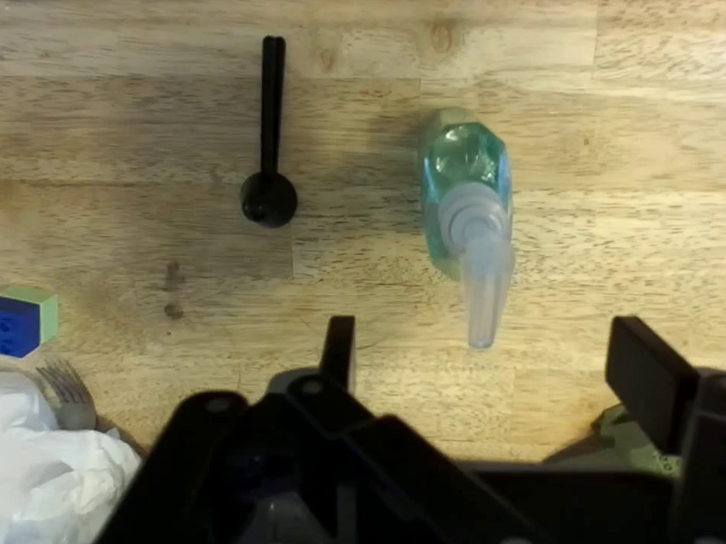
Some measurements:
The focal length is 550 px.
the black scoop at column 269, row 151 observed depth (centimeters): 33.8
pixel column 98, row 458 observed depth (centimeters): 39.4
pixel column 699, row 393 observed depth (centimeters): 11.5
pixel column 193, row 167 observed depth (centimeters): 35.3
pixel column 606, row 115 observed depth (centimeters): 31.5
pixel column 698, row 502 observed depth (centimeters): 7.6
